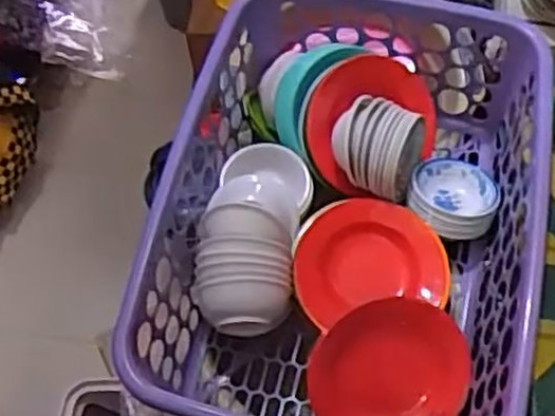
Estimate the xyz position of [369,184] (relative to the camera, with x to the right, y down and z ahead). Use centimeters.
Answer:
(8.8, -2.3, 74.1)

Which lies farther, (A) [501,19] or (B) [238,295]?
(A) [501,19]

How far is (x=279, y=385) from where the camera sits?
0.72 m

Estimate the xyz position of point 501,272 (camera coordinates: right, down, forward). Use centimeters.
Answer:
(19.9, 5.8, 68.5)

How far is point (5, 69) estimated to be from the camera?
153.1 centimetres

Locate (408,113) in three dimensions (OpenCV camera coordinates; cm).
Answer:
(12.4, -9.0, 73.9)

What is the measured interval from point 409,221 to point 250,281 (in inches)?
6.53

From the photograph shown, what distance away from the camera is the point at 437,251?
713mm

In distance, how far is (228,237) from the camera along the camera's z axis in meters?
0.69

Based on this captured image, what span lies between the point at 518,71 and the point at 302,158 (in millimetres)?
233

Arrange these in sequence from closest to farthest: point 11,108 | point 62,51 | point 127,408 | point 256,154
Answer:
point 256,154
point 127,408
point 11,108
point 62,51

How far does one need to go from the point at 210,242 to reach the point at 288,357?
137 mm

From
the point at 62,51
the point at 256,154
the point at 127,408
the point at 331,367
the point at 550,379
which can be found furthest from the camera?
the point at 62,51

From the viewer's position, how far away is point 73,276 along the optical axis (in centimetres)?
162.5

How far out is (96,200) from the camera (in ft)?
5.50

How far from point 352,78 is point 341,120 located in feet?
0.15

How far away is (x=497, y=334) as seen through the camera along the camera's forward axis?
0.65 meters

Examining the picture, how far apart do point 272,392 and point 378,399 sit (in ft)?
0.33

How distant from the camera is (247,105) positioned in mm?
820

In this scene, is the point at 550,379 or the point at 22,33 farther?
the point at 22,33

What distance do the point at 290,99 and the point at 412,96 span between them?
0.12 metres

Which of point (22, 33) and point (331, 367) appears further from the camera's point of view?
point (22, 33)

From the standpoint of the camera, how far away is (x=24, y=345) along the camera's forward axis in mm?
1575
